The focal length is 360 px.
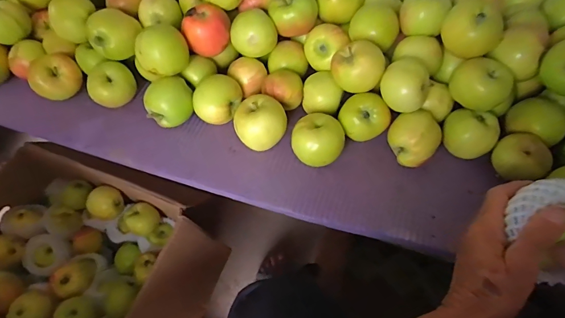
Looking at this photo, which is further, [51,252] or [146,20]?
[51,252]

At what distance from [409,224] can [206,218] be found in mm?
532

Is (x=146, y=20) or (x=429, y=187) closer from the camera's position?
(x=429, y=187)

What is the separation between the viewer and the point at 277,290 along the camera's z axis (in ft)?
1.336

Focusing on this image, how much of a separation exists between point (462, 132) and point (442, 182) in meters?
0.067

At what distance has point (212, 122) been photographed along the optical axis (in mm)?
490

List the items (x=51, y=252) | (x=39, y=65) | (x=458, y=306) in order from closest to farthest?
(x=458, y=306)
(x=39, y=65)
(x=51, y=252)

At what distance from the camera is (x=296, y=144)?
447mm

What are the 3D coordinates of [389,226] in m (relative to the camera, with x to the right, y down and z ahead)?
(0.125, 0.079, 0.417)

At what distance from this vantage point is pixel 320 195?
0.449 m

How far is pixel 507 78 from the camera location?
41.7 centimetres

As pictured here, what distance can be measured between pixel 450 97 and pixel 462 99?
1.4 centimetres

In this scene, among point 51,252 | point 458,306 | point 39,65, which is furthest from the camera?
point 51,252

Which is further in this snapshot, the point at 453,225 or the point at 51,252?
the point at 51,252

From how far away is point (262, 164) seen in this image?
480mm

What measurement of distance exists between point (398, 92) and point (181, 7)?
33.9cm

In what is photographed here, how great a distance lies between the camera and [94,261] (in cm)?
69.8

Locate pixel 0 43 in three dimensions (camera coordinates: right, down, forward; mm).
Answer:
(-426, -174, 540)

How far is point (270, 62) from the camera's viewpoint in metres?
0.521

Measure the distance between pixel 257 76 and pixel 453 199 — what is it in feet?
0.999

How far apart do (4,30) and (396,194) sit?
61.3 cm

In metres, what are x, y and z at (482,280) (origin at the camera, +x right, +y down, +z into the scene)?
(0.159, 0.096, 0.283)

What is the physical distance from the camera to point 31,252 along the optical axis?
691 millimetres
